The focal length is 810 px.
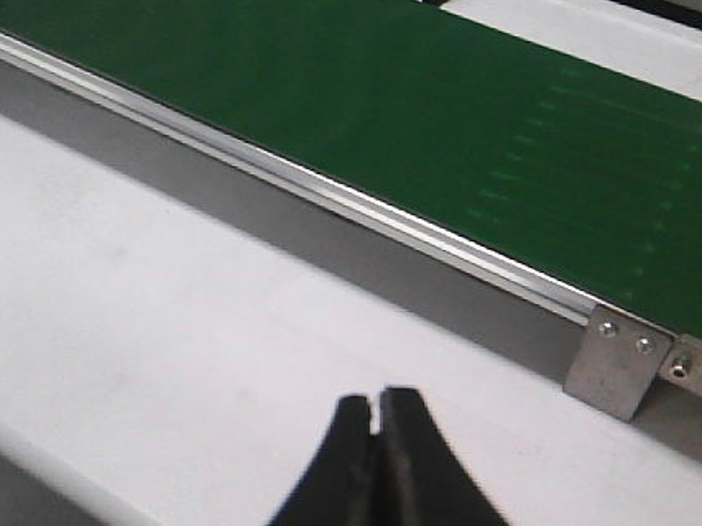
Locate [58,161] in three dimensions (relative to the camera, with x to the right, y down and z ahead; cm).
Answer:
(-17.1, -5.9, 48.0)

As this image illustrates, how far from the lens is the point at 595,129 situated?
0.400 m

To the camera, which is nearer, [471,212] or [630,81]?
[471,212]

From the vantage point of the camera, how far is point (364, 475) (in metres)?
0.089

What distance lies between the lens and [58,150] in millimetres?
486

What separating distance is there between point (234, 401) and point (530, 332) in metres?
0.150

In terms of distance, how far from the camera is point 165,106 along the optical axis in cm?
40.8

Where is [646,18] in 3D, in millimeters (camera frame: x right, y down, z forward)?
(214, -176, 576)

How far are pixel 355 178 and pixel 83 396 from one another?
162 millimetres

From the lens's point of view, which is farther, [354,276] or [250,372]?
[354,276]

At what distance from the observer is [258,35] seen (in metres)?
0.444

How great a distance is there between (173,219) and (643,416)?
0.264 metres

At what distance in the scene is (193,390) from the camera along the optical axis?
38.6cm

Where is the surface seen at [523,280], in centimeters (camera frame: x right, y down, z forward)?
(7.5, 0.7, 34.9)

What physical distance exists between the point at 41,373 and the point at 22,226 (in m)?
0.098

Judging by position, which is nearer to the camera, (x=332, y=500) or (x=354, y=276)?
(x=332, y=500)

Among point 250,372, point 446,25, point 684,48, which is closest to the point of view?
point 250,372

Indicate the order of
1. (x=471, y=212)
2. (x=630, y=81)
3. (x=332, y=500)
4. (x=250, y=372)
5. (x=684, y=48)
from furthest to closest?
(x=684, y=48), (x=630, y=81), (x=250, y=372), (x=471, y=212), (x=332, y=500)

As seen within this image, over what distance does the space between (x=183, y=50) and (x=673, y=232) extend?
26.5 cm

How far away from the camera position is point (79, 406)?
0.380 m

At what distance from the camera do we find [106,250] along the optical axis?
43.9cm

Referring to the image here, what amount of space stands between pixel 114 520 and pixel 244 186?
19.6 cm

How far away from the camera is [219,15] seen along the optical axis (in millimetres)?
454
